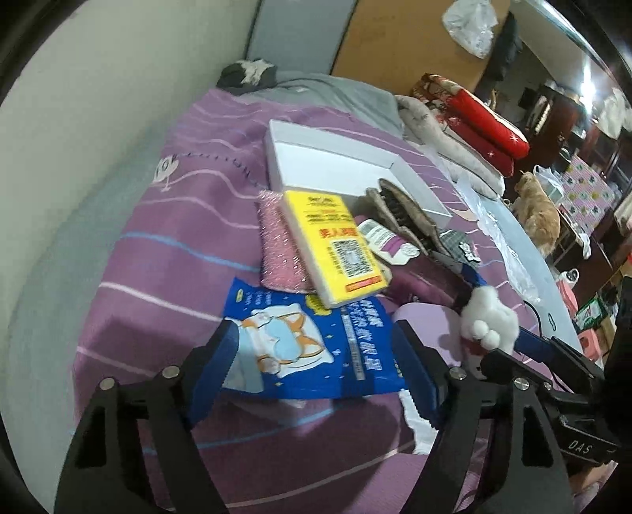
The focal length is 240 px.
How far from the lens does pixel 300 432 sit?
111 mm

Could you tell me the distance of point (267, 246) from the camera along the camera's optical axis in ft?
0.615

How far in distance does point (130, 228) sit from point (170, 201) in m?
0.041

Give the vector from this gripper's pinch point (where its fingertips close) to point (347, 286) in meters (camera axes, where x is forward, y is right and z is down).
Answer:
(0.036, 0.024, -0.017)

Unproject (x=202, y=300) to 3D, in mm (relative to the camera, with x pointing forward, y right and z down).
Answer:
(150, -74, 26)

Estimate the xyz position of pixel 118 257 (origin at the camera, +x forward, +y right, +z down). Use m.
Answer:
(0.120, -0.125, -0.002)

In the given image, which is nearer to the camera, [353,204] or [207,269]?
[207,269]

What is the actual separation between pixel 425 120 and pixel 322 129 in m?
0.551

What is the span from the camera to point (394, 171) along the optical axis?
1.436ft

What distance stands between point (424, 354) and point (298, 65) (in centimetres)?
126.2

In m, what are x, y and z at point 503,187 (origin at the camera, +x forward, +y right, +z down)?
(0.869, 0.928, -0.355)

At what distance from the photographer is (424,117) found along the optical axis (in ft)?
2.331

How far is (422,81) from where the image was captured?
2.775 feet

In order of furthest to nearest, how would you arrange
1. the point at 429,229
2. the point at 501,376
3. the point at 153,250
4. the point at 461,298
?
the point at 429,229 > the point at 461,298 > the point at 153,250 > the point at 501,376

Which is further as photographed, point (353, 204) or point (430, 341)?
point (353, 204)

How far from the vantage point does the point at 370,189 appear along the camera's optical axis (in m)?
0.242

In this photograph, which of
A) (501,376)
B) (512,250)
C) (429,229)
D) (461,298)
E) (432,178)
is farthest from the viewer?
(512,250)

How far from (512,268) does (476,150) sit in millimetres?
534

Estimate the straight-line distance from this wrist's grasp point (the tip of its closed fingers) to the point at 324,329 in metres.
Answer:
0.029

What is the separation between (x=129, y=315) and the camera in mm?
107

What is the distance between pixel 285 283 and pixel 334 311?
1.58 inches

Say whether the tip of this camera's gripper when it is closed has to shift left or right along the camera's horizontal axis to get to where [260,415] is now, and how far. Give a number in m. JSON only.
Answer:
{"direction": "left", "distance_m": 0.029}

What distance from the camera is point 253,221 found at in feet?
0.729

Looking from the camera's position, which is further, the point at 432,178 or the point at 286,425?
the point at 432,178

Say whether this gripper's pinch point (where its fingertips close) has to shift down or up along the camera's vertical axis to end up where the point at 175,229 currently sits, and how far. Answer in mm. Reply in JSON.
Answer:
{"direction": "up", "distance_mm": 58}

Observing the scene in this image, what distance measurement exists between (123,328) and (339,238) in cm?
16.3

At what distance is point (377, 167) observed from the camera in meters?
0.437
